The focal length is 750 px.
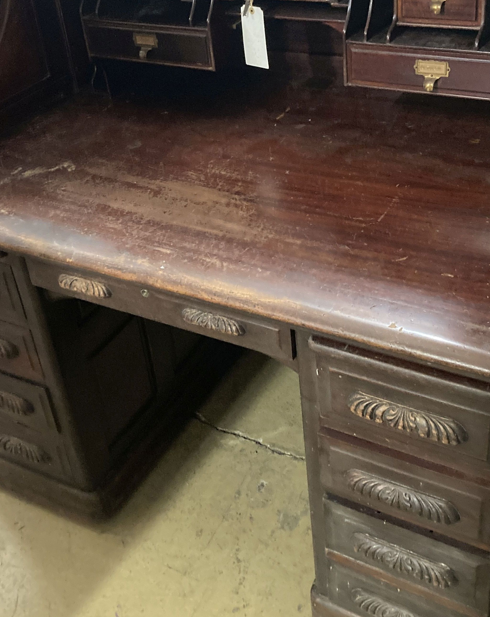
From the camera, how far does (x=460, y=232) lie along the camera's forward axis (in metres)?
1.19

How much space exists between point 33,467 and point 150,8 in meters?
1.13

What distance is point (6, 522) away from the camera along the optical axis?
1914 mm

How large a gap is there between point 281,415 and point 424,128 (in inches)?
37.7

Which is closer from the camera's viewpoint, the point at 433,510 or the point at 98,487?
the point at 433,510

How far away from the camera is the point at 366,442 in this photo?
1238 millimetres

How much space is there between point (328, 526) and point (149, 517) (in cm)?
63

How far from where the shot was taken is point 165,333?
77.5 inches

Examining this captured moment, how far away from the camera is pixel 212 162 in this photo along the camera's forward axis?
148 centimetres

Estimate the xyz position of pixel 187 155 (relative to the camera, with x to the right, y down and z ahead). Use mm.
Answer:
(-116, -312, 1514)

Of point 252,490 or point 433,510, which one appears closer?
point 433,510

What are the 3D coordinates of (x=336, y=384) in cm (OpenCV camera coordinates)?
(14, 12, 119)

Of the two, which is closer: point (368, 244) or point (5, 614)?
point (368, 244)

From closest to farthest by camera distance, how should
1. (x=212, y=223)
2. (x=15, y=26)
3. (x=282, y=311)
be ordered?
(x=282, y=311) < (x=212, y=223) < (x=15, y=26)

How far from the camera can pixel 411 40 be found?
1.37 metres

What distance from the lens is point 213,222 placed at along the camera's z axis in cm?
130

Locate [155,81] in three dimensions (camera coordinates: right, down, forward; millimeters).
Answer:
(-222, -561, 1832)

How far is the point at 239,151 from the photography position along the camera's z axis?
1504mm

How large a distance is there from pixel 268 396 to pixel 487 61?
3.96 ft

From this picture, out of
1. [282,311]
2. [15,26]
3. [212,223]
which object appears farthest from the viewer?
[15,26]

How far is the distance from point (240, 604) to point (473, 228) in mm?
985

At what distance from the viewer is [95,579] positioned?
1.76m

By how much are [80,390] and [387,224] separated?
2.72ft
